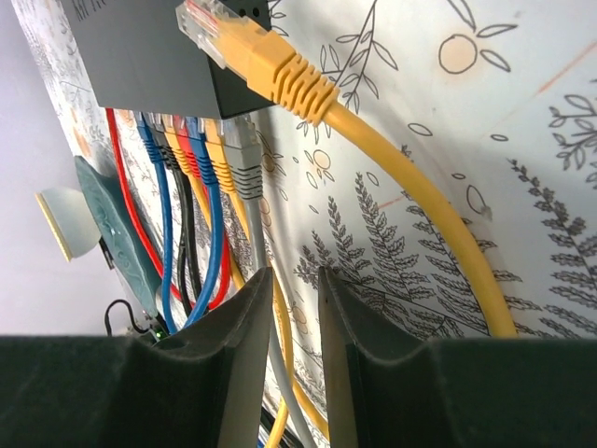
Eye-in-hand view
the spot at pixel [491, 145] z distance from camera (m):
0.08
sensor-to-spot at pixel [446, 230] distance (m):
0.09
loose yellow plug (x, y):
[219, 33]
